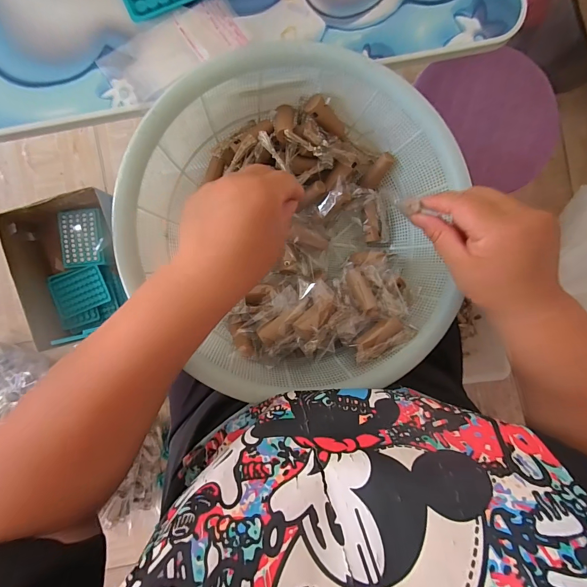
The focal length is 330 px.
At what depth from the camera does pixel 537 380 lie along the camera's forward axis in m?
0.269

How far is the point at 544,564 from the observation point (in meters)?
0.164

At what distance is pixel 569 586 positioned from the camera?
0.157 meters

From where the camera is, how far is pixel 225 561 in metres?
0.175

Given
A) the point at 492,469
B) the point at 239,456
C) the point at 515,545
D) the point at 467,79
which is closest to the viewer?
the point at 515,545

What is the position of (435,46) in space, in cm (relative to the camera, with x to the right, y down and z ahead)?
(14.7, -25.8, 34.2)

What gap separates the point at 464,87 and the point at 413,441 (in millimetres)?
704

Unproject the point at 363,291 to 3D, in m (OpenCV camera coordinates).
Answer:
(0.071, -0.003, 0.349)

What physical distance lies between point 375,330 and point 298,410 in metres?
0.132

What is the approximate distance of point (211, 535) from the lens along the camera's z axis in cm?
18.2

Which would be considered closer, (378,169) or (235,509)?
(235,509)

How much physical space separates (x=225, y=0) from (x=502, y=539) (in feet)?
1.545

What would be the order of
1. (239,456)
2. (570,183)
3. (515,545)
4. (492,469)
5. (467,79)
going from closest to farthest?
1. (515,545)
2. (492,469)
3. (239,456)
4. (467,79)
5. (570,183)

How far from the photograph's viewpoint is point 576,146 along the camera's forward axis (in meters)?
0.921

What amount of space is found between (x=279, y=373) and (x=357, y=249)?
18.6 centimetres

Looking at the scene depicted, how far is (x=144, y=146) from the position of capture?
11.03 inches

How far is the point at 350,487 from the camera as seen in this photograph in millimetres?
202

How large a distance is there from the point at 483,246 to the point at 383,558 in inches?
7.95

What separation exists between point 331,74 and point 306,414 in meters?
0.319

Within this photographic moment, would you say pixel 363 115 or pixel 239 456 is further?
pixel 363 115

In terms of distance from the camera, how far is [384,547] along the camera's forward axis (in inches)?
7.17

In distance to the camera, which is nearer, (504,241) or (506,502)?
(506,502)

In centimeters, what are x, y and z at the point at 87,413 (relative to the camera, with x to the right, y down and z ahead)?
(-12.8, 7.4, 20.4)
